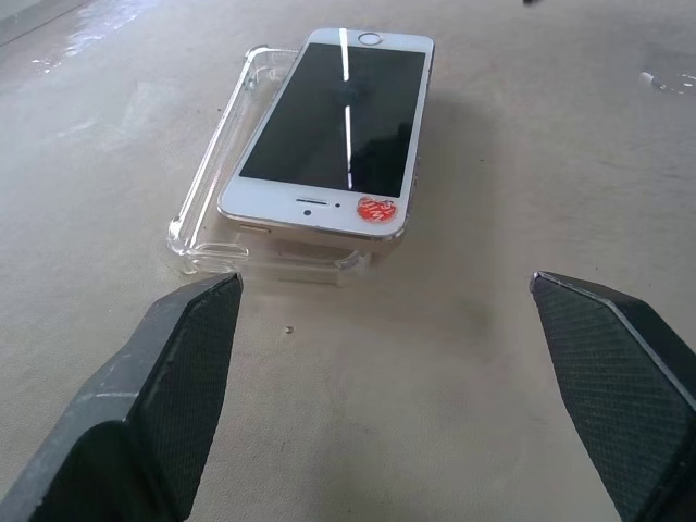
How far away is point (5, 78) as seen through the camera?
7.60 inches

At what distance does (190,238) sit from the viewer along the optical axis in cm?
13.8

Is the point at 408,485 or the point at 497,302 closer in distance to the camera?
the point at 408,485

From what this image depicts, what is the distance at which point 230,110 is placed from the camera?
180 millimetres

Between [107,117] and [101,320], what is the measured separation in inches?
3.97

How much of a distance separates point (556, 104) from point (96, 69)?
0.213 m

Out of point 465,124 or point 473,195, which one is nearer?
point 473,195

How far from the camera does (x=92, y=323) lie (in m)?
0.118

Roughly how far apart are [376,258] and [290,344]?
0.039m

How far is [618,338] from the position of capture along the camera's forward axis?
0.069m

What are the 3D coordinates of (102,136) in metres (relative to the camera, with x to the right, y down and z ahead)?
(-0.098, -0.050, 0.169)

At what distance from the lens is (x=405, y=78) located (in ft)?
0.535

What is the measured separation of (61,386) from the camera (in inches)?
4.18

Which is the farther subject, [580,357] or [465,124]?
[465,124]

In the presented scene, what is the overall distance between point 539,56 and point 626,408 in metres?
0.205

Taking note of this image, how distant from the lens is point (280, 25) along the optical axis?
22.7cm

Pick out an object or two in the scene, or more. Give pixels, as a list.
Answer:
- clear plastic phone case [218,164]

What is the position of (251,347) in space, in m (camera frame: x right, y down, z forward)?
(-0.026, 0.023, 0.116)
